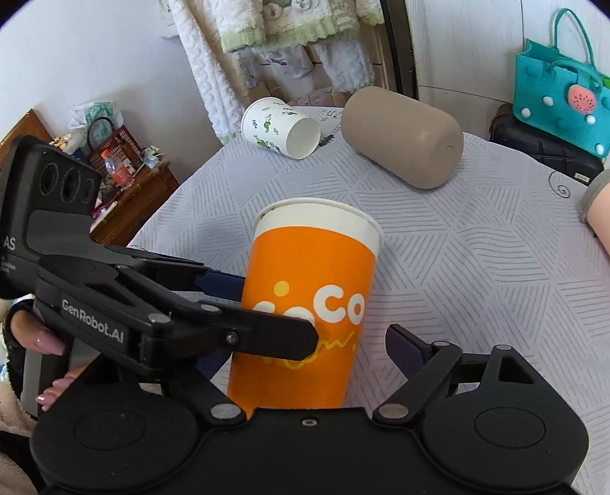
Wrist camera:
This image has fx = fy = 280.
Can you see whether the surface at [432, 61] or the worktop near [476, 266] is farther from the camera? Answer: surface at [432, 61]
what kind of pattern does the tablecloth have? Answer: groups of short slanted lines
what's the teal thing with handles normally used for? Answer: carrying things around
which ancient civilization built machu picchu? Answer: machu picchu was built by the inca.
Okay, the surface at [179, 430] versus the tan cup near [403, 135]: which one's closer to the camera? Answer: surface at [179, 430]
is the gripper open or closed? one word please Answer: open
